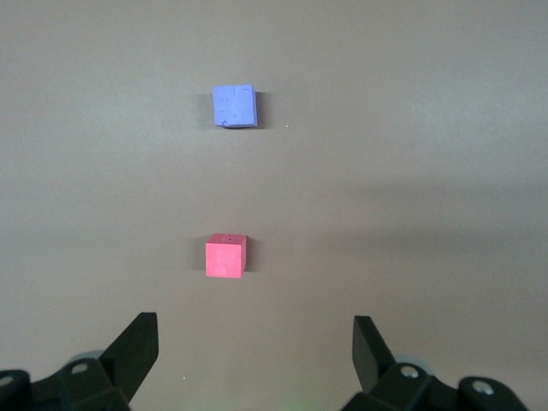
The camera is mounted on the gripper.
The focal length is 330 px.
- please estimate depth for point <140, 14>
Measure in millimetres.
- 544 mm
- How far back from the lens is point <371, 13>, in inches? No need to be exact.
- 21 in
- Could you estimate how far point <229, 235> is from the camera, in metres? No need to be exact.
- 0.60 m
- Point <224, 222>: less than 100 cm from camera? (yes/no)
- Yes
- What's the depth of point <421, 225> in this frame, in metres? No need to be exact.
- 0.59 m
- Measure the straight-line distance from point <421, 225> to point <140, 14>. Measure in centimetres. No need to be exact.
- 60 cm
